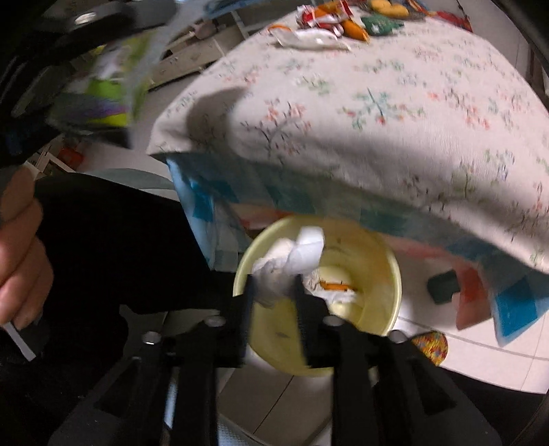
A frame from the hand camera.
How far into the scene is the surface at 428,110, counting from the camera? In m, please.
0.084 meters
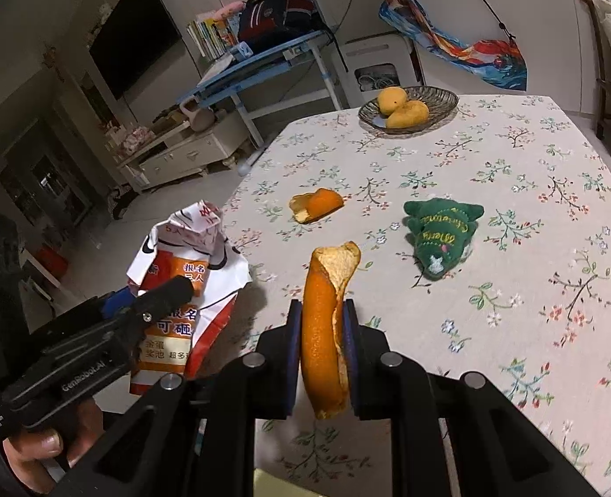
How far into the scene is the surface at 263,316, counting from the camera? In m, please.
0.214 meters
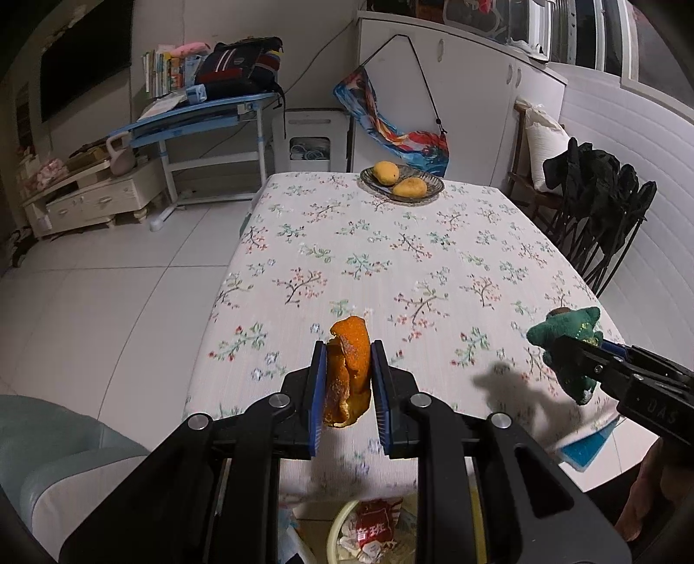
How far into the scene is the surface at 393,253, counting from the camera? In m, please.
0.311 meters
